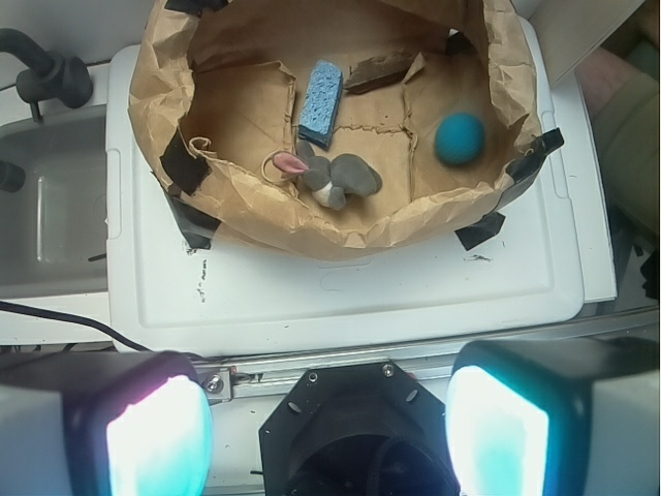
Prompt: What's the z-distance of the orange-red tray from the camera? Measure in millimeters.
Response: Not in this picture

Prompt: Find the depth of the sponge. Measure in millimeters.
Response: 285

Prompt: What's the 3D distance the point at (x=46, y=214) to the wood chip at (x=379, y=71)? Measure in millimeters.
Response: 351

